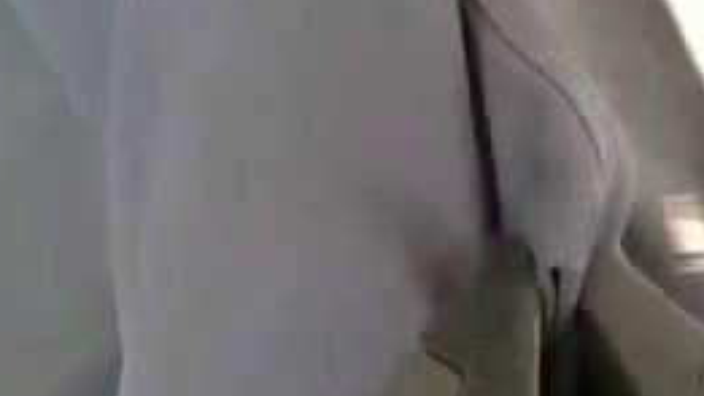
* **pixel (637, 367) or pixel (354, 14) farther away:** pixel (354, 14)
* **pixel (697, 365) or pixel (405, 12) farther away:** pixel (405, 12)
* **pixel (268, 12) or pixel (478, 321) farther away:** pixel (268, 12)
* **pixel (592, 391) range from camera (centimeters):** 7.7
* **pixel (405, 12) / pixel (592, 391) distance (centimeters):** 6.7
